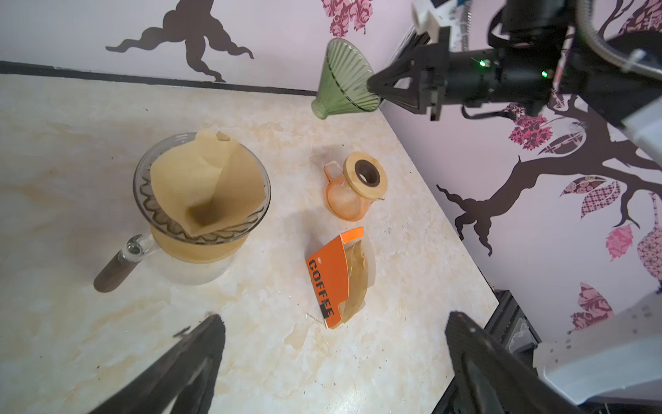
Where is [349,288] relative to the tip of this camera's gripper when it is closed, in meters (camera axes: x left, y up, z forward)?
(-0.022, -0.074, 0.242)

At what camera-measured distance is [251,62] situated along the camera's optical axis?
54.8cm

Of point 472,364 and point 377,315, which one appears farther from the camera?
point 377,315

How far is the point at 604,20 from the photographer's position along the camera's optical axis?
1.512ft

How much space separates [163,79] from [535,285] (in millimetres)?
1017

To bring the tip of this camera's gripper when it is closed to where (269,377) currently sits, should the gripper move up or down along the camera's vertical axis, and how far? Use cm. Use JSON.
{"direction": "down", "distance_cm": 17.9}

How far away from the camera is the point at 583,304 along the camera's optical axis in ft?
1.86

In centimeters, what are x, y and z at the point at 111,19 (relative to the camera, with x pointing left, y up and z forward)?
(36.3, 26.7, 37.1)

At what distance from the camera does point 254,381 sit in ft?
0.99

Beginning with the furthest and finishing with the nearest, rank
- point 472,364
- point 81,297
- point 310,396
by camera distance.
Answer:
point 310,396, point 81,297, point 472,364

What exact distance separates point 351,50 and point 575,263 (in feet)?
2.32

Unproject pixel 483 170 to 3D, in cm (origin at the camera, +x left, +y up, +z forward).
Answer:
(-43.4, 7.3, 67.6)

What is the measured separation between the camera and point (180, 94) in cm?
44.8

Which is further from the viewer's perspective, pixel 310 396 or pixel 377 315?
pixel 377 315

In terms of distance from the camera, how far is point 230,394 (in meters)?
0.29

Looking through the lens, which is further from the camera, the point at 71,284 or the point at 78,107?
the point at 78,107

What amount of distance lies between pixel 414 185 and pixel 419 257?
22.0 centimetres

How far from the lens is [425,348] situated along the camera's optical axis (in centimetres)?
45.5

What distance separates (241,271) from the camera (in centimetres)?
35.6

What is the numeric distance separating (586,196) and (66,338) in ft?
3.01

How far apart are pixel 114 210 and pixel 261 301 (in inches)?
9.13

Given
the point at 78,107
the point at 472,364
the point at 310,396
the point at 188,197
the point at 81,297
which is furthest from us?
the point at 78,107

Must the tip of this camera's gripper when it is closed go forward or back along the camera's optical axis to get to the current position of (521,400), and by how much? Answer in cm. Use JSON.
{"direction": "back", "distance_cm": 3.5}

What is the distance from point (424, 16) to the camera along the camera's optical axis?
300mm

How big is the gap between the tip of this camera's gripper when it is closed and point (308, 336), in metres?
0.31

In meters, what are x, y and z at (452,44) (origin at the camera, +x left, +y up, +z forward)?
(-0.150, 0.181, 0.293)

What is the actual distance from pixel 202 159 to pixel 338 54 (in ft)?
0.69
